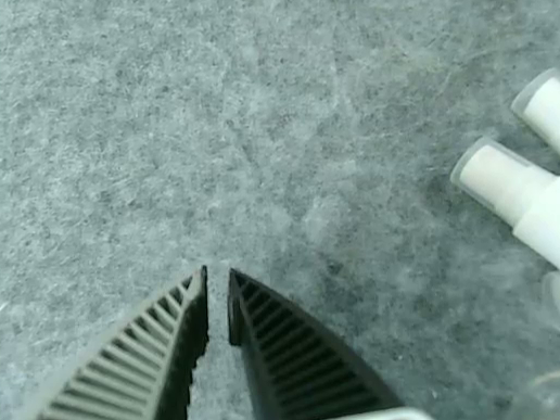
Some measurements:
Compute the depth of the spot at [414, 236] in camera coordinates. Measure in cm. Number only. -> 14.6
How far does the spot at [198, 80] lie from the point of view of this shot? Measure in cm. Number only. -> 16.6
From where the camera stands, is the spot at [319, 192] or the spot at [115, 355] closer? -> spot at [115, 355]
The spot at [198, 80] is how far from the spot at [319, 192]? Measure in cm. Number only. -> 5.7
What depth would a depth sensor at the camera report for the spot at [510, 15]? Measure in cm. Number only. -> 16.1
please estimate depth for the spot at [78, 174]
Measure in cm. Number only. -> 16.2
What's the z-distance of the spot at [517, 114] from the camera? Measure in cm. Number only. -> 15.2
